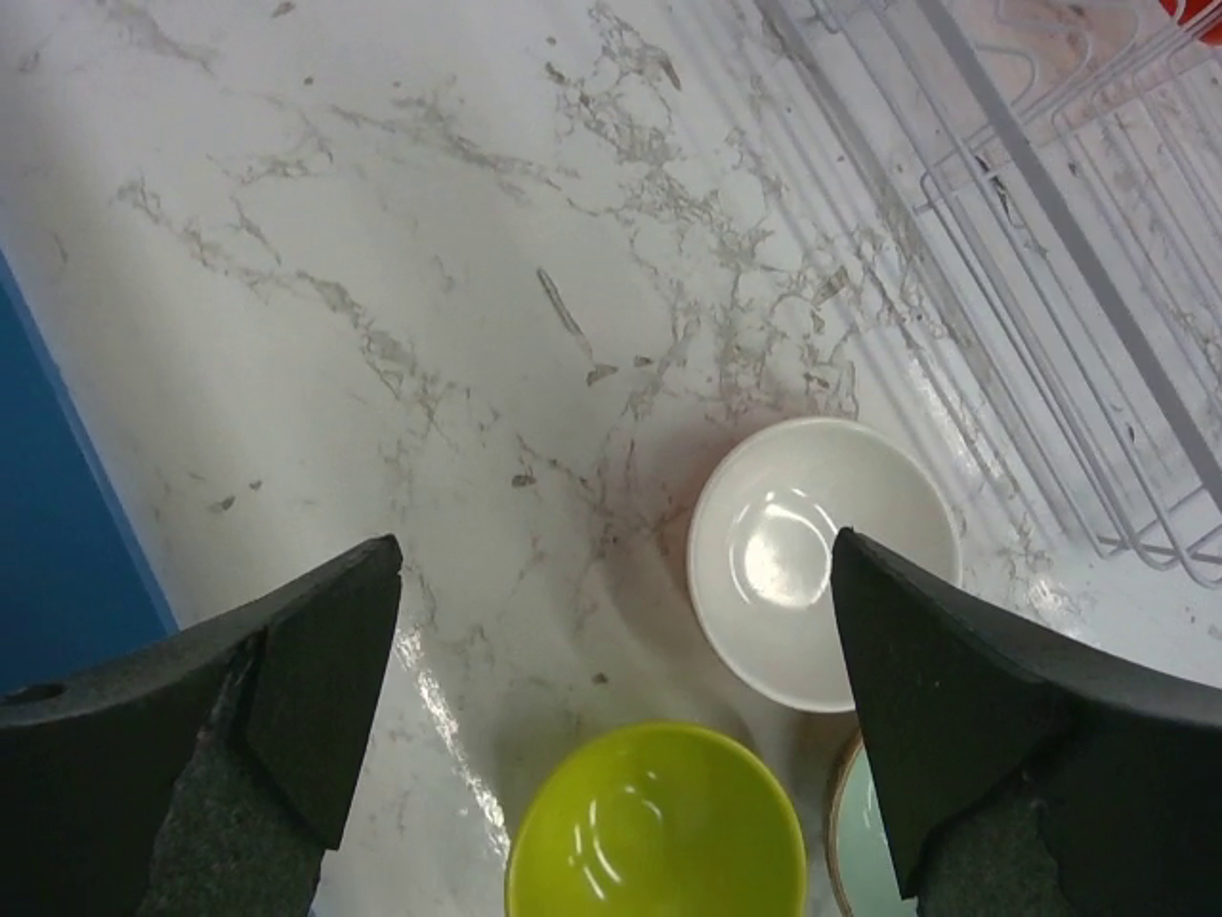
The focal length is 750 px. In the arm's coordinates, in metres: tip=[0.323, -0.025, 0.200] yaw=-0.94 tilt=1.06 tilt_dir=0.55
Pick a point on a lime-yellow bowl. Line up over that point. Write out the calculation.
Lime-yellow bowl: at (659, 820)
Where the gripper would land: (562, 577)
Error right in the picture ≈ 0.040 m
Error up in the picture ≈ -0.100 m
Picture right, in the arm's axes = (cos(yaw), sin(yaw)) = (cos(-0.94), sin(-0.94)) = (0.590, -0.808)
Picture up, in the arm's axes = (-sin(yaw), cos(yaw)) = (0.808, 0.590)
Move = error right × picture right + error up × picture up = 0.040 × (0.590, -0.808) + (-0.100) × (0.808, 0.590) = (-0.057, -0.091) m
Target = tip + move = (0.323, -0.025) + (-0.057, -0.091) = (0.266, -0.116) m
Distance to move = √((-0.057)² + (-0.091)²) = 0.107 m
Lined up before the move (within 0.02 m)? 0.107 ≥ 0.02, so no
